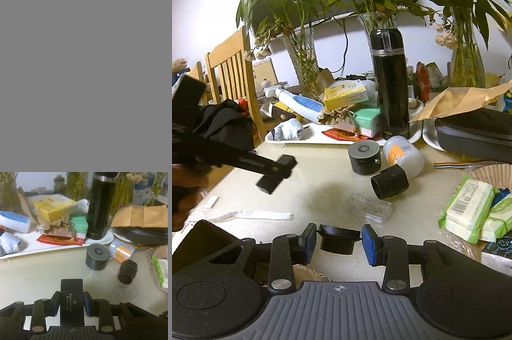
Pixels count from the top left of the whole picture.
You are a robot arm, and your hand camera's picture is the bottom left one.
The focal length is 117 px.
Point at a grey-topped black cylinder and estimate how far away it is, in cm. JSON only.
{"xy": [97, 256], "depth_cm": 26.4}
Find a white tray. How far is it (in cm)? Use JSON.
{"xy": [45, 246], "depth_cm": 32.6}
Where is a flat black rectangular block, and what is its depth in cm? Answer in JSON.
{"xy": [72, 301], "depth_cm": 13.4}
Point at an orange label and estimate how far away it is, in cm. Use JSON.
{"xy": [121, 252], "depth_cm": 27.3}
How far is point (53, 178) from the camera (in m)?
0.70
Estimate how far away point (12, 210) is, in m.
0.35
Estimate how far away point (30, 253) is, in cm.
29.0
